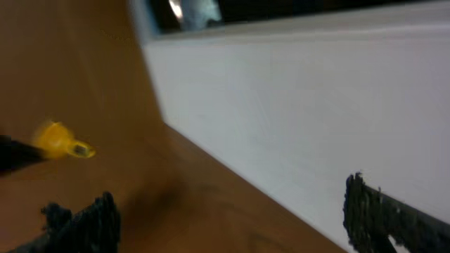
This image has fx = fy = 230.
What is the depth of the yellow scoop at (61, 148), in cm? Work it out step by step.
Actual span ≈ 5.3 cm
Endpoints: (54, 158), (73, 133)
Span in the image = √((73 - 54)² + (158 - 133)²) = 31 px
Distance = focal length × actual span / span in the image = 230 × 5.3 / 31 = 39.3 cm
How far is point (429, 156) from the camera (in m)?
0.24
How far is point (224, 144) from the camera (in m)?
0.64
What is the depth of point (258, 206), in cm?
51.7
